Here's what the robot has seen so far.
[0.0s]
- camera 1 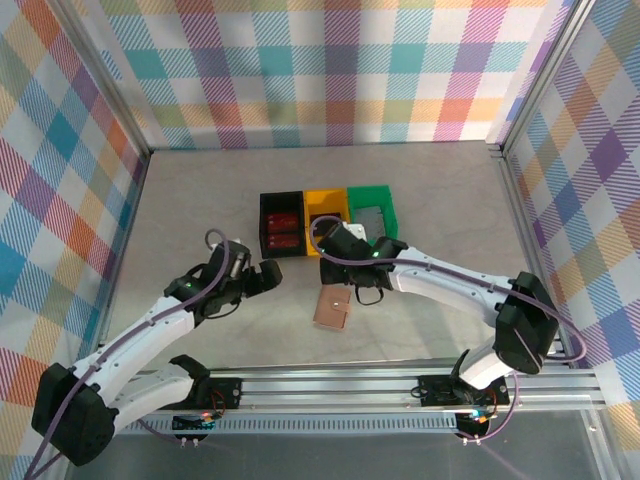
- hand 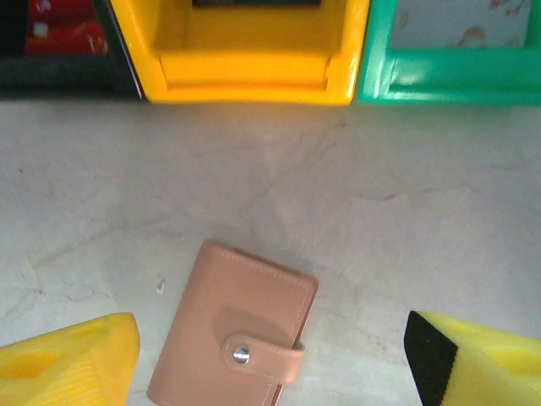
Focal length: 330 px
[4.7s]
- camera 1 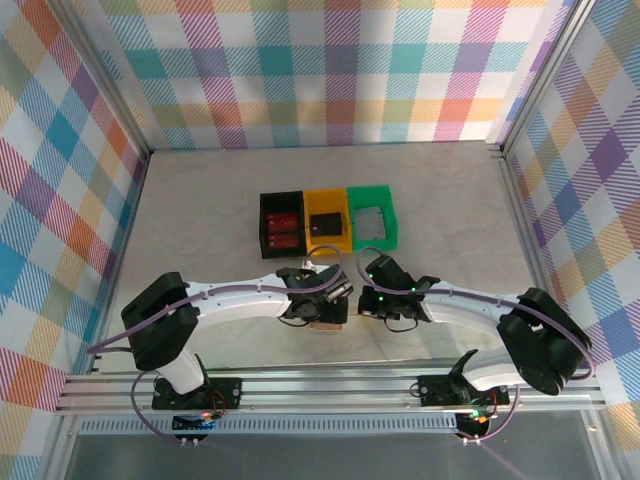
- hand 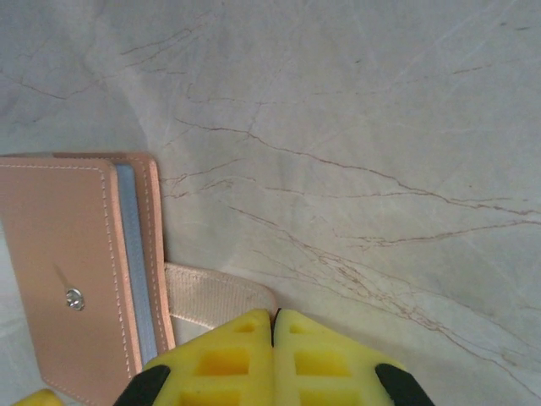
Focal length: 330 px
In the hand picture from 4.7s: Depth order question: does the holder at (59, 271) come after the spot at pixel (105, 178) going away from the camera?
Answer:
yes
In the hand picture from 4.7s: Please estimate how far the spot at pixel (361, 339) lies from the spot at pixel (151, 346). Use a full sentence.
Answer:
The spot at pixel (151, 346) lies at a distance from the spot at pixel (361, 339) of about 7.7 centimetres.
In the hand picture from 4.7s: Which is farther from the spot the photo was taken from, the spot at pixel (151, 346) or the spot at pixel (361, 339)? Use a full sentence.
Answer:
Of the pair the spot at pixel (151, 346) and the spot at pixel (361, 339), the one farther out is the spot at pixel (151, 346).
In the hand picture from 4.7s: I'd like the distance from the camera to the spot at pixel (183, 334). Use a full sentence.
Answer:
The camera's distance to the spot at pixel (183, 334) comes out to 12.8 centimetres.
